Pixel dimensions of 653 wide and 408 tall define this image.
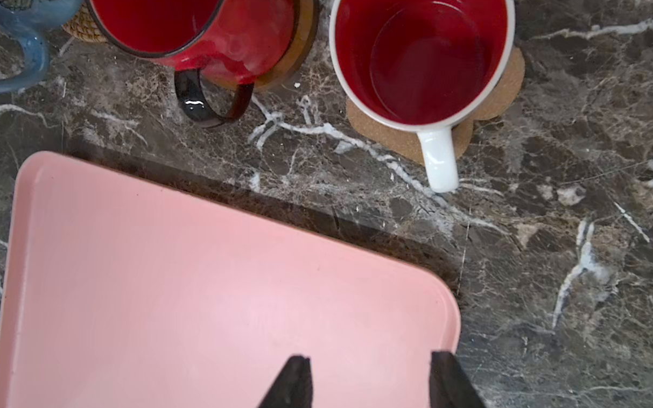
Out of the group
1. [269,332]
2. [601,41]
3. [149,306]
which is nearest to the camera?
[601,41]

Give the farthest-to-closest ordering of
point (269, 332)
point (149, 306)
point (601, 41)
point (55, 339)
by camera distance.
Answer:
point (55, 339) → point (149, 306) → point (269, 332) → point (601, 41)

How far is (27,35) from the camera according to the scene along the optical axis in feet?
0.819

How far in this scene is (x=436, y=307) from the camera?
251mm

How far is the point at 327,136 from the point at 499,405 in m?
0.214

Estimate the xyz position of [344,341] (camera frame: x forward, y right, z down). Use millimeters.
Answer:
(278, 15, 94)

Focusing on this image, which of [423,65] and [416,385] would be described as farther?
[416,385]

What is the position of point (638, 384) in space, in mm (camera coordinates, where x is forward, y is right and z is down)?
(219, 201, 108)

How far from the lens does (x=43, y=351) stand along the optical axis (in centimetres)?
37.3

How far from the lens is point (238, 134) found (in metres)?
0.287

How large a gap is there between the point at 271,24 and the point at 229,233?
15.2cm

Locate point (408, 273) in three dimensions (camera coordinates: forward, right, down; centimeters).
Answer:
(25.3, 5.9, 4.5)

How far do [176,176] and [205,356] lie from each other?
138 mm

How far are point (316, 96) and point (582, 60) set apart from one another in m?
0.178

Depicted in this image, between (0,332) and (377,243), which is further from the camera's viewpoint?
(0,332)

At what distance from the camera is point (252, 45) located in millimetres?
216

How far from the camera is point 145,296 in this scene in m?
0.330

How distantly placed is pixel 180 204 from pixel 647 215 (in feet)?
1.087

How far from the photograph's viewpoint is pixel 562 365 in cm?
23.3

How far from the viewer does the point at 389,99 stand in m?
0.234

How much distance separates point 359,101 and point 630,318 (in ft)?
0.713

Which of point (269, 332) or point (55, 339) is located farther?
point (55, 339)

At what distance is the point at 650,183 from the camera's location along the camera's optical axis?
0.201 m
